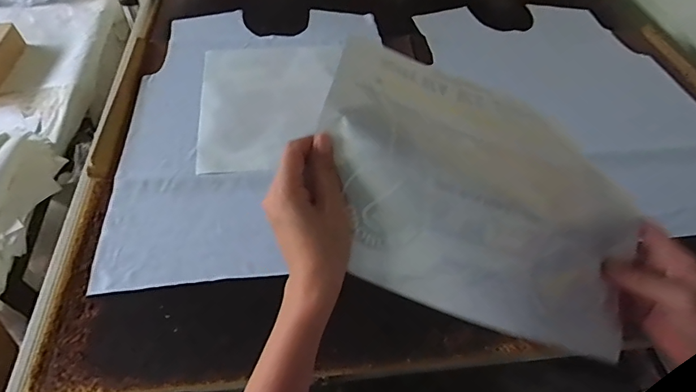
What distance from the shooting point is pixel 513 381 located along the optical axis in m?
0.679

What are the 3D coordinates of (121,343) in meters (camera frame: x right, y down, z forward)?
(-0.290, 0.189, 0.555)

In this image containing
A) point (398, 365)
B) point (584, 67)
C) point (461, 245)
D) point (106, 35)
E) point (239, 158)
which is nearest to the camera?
point (461, 245)

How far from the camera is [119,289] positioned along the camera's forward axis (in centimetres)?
59.7

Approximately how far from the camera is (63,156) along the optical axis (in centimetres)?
107.4

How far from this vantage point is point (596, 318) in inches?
14.43

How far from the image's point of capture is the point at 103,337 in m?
0.559

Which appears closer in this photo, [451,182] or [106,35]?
[451,182]

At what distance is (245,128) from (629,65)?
904 mm

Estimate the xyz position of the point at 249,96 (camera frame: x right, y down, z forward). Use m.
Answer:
(-0.199, -0.202, 0.875)

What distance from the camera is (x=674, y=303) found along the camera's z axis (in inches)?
13.95

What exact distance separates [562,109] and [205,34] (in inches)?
35.54

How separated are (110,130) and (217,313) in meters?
0.431

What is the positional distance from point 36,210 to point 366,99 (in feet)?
2.923

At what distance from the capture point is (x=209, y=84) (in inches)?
34.59

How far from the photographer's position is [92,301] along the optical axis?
58.8cm

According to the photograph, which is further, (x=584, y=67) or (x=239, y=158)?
(x=584, y=67)

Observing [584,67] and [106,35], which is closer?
[584,67]

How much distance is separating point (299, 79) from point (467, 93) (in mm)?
495

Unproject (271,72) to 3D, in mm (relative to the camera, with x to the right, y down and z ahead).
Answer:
(-164, -266, 935)

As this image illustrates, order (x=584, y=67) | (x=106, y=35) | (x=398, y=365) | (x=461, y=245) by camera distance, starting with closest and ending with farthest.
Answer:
(x=461, y=245) < (x=398, y=365) < (x=584, y=67) < (x=106, y=35)

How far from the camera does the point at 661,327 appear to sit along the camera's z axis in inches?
15.20

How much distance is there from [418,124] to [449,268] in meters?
0.136
